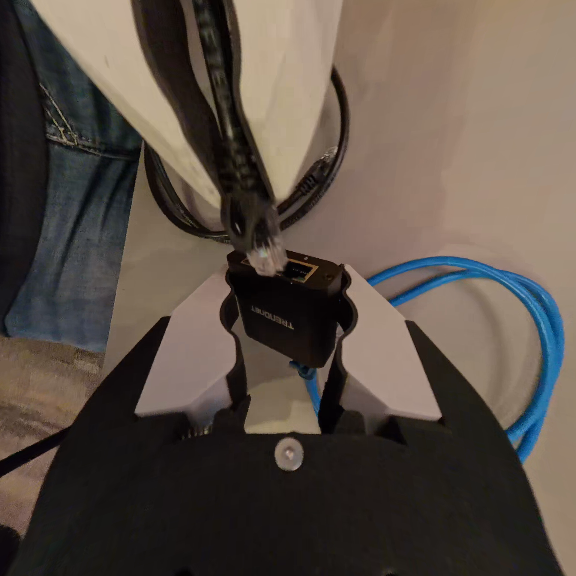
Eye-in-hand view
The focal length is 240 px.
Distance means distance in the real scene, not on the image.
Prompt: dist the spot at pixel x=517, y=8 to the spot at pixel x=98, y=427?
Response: About 11.8 inches, straight-line.

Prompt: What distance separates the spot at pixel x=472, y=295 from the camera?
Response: Roughly 6.4 inches.

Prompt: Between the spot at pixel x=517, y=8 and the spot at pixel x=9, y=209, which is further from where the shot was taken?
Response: The spot at pixel x=9, y=209 is further away.

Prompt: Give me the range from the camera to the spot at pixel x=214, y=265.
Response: Roughly 7.5 inches.

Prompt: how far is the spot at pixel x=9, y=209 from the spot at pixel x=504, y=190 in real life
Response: 15.2 inches or so.

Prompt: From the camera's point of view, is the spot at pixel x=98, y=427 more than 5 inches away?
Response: nope

